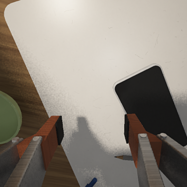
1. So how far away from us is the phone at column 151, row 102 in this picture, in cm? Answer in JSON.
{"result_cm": 19}
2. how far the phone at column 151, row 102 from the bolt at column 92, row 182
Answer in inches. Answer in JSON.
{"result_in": 7}
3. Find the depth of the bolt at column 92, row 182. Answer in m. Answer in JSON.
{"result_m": 0.25}
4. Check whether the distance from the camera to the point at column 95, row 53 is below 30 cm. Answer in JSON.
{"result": true}
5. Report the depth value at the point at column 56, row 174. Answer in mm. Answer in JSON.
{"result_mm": 256}
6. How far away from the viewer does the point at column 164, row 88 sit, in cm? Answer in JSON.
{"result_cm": 19}
